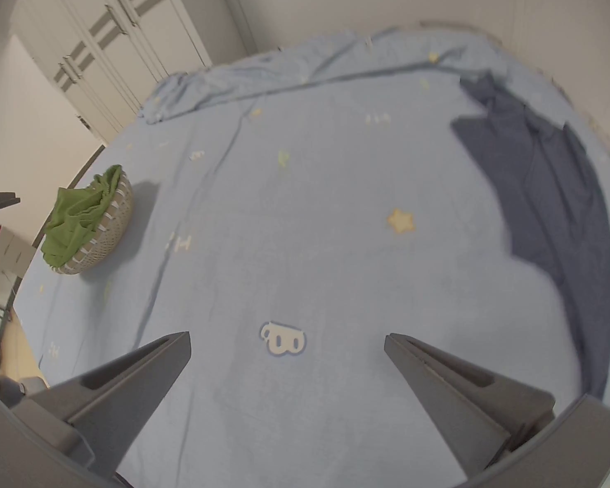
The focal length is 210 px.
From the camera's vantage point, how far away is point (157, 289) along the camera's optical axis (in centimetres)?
27.8

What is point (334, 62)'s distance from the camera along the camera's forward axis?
1.581ft

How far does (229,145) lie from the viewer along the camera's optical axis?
423 millimetres

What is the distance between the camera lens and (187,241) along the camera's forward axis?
1.024ft

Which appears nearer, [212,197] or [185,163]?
[212,197]

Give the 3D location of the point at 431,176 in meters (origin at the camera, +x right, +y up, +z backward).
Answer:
(0.188, 0.096, -0.284)

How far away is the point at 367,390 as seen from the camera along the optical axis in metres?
0.18

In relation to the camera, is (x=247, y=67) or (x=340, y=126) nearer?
(x=340, y=126)

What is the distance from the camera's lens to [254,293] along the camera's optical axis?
250mm

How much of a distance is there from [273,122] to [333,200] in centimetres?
27.5

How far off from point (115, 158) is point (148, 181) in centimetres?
45.0

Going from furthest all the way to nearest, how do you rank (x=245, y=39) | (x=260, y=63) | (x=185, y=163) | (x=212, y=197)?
(x=245, y=39) > (x=260, y=63) > (x=185, y=163) > (x=212, y=197)

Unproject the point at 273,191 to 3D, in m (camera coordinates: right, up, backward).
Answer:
(-0.049, 0.083, -0.327)

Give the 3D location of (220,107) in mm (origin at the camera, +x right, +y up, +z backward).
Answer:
(-259, 431, -562)

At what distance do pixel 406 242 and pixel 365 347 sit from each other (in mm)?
128

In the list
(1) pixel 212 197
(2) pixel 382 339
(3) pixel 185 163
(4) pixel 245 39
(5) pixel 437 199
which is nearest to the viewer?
(2) pixel 382 339

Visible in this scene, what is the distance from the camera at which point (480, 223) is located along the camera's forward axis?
235mm

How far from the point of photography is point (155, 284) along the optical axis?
11.15 inches

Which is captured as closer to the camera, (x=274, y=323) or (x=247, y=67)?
(x=274, y=323)

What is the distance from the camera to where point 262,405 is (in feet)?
0.61

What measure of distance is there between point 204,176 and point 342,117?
305mm

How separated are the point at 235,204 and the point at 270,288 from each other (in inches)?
6.23
